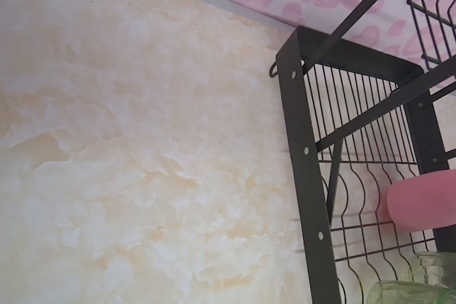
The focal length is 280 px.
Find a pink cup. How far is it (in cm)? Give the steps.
Location: (437, 199)
Edges: (431, 172), (442, 226)
Size in the image = sqrt((442 - 431)^2 + (226 - 172)^2) = 55 px
Real size ≈ 7.1 cm
Depth = focal length * real size / size in the image = 280 * 7.1 / 55 = 36.1 cm
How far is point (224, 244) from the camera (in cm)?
31.8
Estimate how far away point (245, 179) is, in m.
0.349
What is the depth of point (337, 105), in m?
0.439
